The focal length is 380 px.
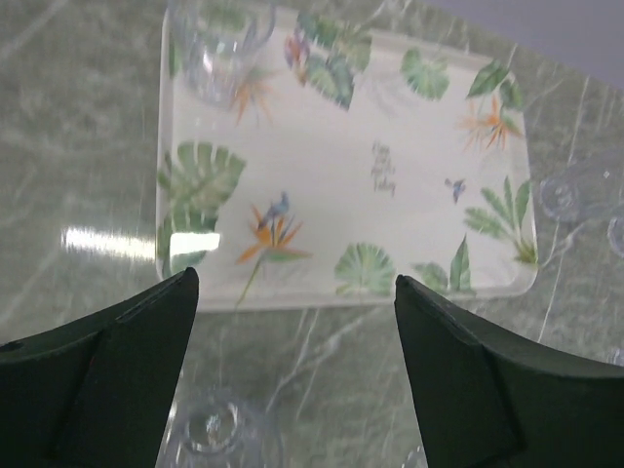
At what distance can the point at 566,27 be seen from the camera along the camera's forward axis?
1.695ft

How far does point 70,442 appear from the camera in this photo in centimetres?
7.4

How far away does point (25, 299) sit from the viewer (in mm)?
304

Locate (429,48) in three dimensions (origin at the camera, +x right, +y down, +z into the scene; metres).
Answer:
(0.148, -0.234, 0.471)

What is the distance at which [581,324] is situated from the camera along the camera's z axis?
0.515m

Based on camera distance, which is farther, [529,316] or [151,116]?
[529,316]

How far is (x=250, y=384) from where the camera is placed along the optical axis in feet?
1.166

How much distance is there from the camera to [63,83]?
1.097 ft

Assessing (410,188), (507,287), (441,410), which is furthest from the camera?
(507,287)

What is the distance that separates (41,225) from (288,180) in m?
0.219

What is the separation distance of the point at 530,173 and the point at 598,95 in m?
0.217

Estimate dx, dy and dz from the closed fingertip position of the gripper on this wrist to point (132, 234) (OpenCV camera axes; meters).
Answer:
(-0.153, -0.019, 0.188)

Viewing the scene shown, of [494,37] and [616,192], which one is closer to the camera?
[494,37]

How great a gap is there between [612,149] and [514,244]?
278mm

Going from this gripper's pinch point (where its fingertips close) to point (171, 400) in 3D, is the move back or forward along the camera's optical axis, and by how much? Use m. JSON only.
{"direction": "back", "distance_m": 0.028}

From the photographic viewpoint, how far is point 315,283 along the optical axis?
1.261ft

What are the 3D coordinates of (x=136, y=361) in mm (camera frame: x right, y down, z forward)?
(-46, 33, 99)

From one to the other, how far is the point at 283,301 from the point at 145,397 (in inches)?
10.52

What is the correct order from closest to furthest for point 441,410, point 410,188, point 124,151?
1. point 441,410
2. point 124,151
3. point 410,188

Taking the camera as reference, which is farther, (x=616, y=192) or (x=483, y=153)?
(x=616, y=192)

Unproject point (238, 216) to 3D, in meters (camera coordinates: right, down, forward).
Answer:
(-0.069, -0.019, 0.366)

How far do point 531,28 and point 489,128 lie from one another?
167 mm

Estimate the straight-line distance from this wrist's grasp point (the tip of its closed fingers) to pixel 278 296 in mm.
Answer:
226

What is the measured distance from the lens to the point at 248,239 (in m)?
0.367

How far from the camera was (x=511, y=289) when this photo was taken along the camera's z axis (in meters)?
0.473

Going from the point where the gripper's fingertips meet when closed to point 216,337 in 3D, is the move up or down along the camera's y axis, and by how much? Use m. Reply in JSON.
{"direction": "down", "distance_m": 0.076}

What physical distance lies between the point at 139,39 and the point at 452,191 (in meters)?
0.374
